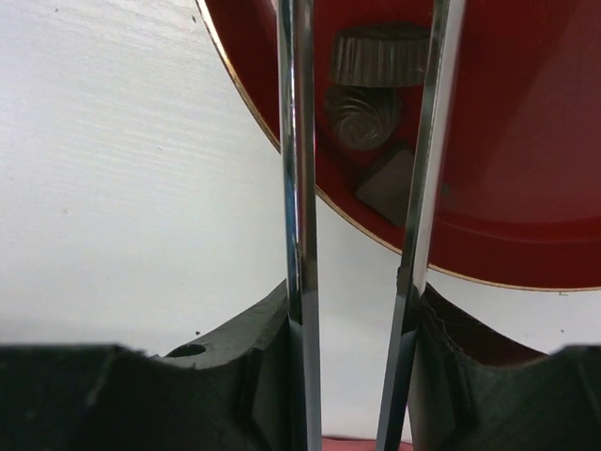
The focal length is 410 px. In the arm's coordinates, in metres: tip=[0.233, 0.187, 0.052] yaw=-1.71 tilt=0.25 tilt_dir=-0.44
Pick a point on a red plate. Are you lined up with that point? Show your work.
Red plate: at (599, 196)
Where the gripper would land: (347, 204)
Offset right in the picture ≈ 0.116 m
Offset up in the picture ≈ 0.001 m
Picture right, in the arm's axes = (cos(yaw), sin(yaw)) = (cos(-1.71), sin(-1.71)) = (-0.139, -0.990)
Picture up, in the arm's axes = (-sin(yaw), cos(yaw)) = (0.990, -0.139)
Move = offset right * picture right + offset up * picture up = 0.116 * (-0.139, -0.990) + 0.001 * (0.990, -0.139) = (-0.015, -0.115) m
Target = tip + move = (0.233, 0.187) + (-0.015, -0.115) = (0.218, 0.072) m
Distance to move = sqrt((-0.015)^2 + (-0.115)^2) = 0.116 m
Lined up (within 0.02 m)? 0.116 >= 0.02, so no
